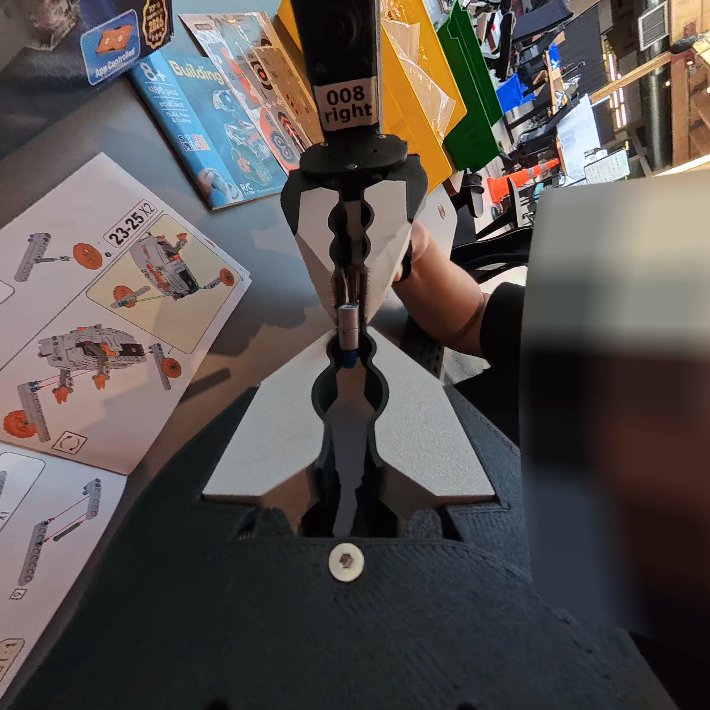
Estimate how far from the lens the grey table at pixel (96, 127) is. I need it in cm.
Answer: Estimated at 20.7 centimetres.
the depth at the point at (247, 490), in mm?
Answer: Approximately 65 millimetres.
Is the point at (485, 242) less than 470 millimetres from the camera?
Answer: nope
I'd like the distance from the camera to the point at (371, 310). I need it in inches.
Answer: Estimated at 5.5 inches.
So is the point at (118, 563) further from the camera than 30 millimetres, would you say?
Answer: yep
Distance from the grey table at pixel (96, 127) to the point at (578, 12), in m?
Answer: About 7.354 metres, straight-line.
